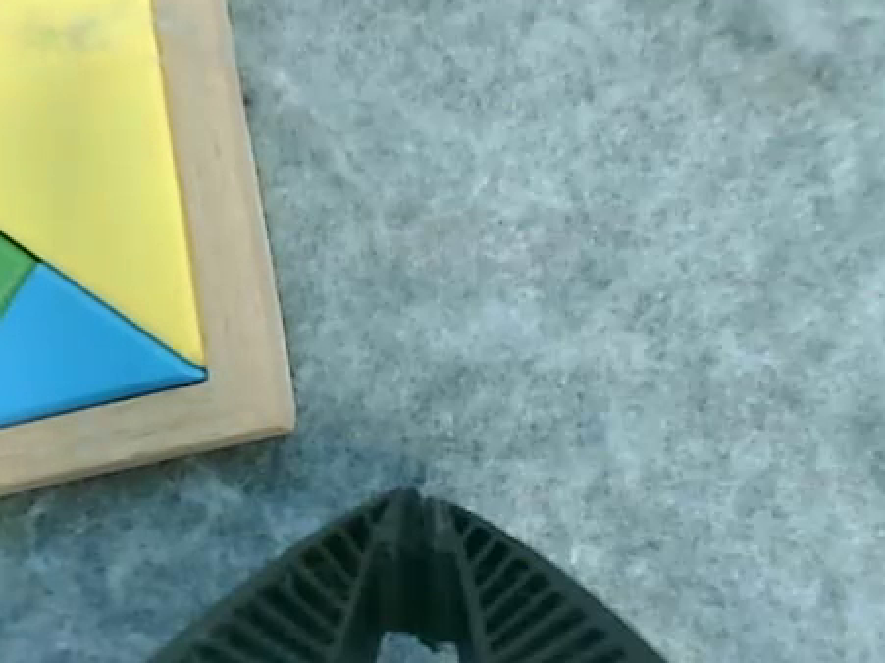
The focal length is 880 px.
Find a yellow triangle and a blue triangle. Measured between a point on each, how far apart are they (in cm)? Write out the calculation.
Yellow triangle: at (38, 124), depth ≈ 14.2 cm
Blue triangle: at (59, 354), depth ≈ 13.6 cm
Difference in the image plane ≈ 3.7 cm
Depth difference = 14.2 − 13.6 = 0.6 cm
Distance = √(difference in the image plane² + depth difference²) = √(3.7² + 0.6²) = 3.7 cm
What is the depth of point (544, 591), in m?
0.100
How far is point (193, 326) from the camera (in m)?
0.134
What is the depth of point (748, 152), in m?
0.135
